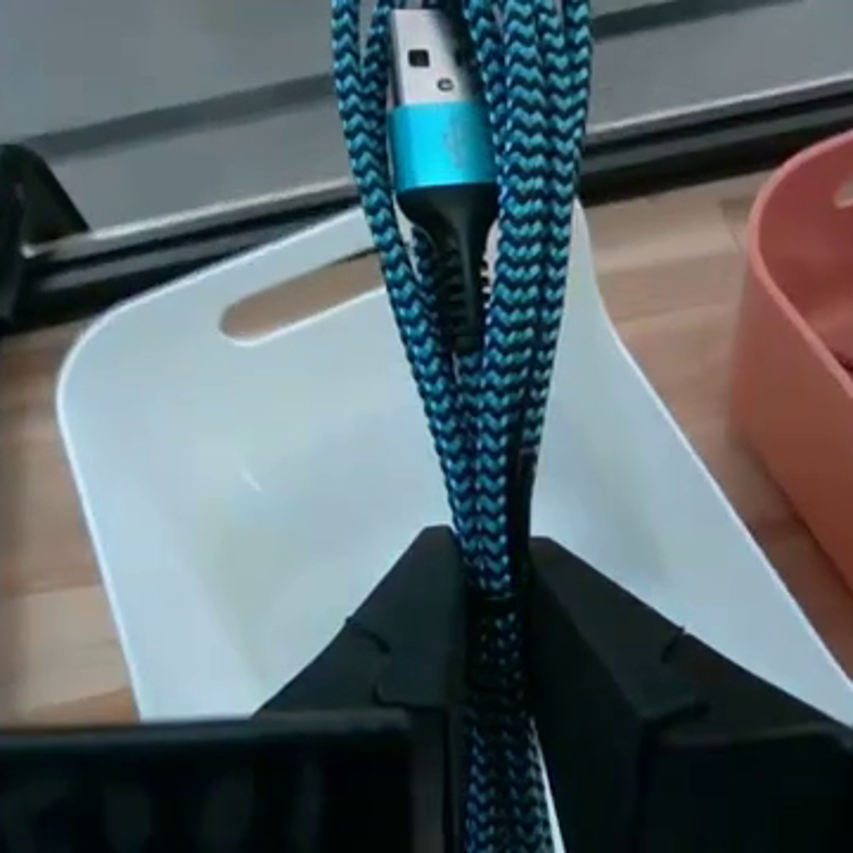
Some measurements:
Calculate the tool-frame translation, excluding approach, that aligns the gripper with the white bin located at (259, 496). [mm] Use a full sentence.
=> It's 64 mm to the left and 46 mm down in the gripper's frame.
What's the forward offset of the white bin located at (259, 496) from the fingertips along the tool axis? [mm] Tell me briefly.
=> The white bin located at (259, 496): 123 mm.
